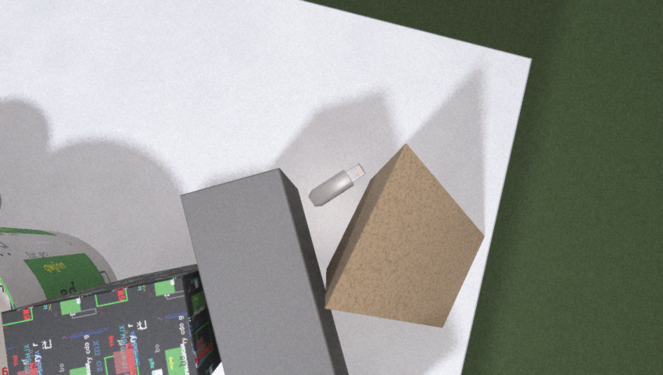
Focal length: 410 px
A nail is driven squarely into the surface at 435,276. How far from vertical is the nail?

about 56 deg

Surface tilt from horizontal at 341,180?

about 1 deg

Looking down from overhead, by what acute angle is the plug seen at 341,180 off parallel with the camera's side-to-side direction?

about 33 deg

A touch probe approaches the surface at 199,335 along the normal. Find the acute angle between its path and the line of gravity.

about 90 deg

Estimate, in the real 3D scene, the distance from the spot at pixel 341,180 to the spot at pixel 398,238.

about 14.2 cm

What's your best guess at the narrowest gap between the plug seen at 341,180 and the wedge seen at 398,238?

about 0.7 cm

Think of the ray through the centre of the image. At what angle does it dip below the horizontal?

about 85 deg

